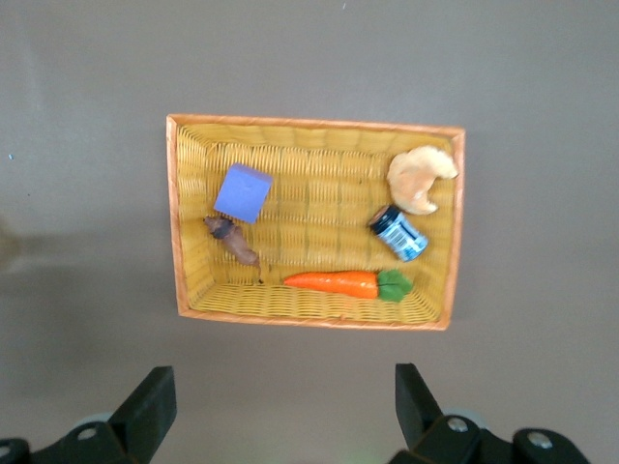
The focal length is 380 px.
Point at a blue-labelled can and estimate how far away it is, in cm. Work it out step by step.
Location: (390, 224)
Opposite edges: (378, 211), (419, 254)
Size in pixels = √((419 − 378)² + (254 − 211)²) = 59 px
Real size ≈ 8.6 cm
Distance = focal length × real size / size in pixels = 380 × 8.6 / 59 = 55.4 cm
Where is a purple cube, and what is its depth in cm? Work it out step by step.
Location: (246, 186)
Opposite edges: (233, 216), (252, 170)
Size in pixels = √((252 − 233)² + (216 − 170)²) = 50 px
Real size ≈ 6.8 cm
Distance = focal length × real size / size in pixels = 380 × 6.8 / 50 = 51.7 cm
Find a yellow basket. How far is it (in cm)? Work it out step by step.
Location: (327, 166)
Opposite edges: (171, 216), (460, 230)
Size in pixels = √((460 − 171)² + (230 − 216)²) = 289 px
Real size ≈ 39.3 cm
Distance = focal length × real size / size in pixels = 380 × 39.3 / 289 = 51.7 cm
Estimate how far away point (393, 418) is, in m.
0.630
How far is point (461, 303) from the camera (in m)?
0.592
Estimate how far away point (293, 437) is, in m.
0.639
